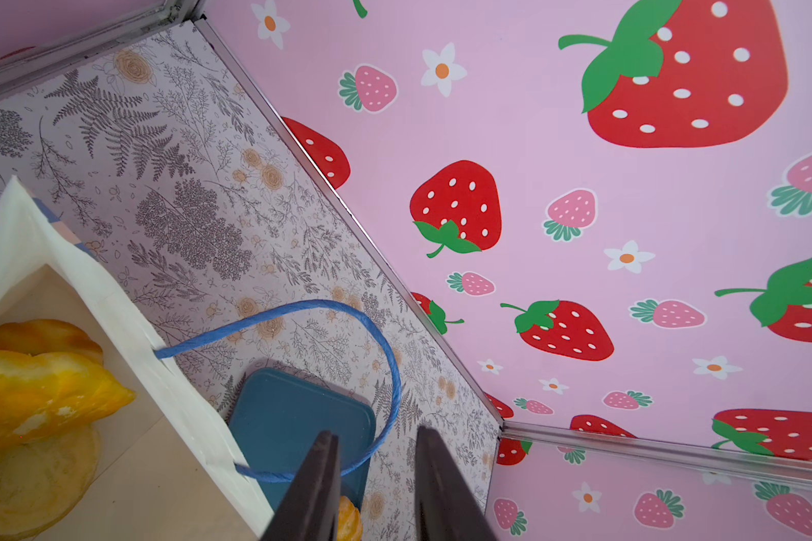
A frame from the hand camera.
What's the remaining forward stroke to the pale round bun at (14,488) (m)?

0.09 metres

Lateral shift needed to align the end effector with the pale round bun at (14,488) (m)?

left by 0.28 metres

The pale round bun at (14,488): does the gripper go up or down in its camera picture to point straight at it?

down

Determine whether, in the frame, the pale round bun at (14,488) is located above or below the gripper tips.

below

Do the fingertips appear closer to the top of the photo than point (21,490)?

yes

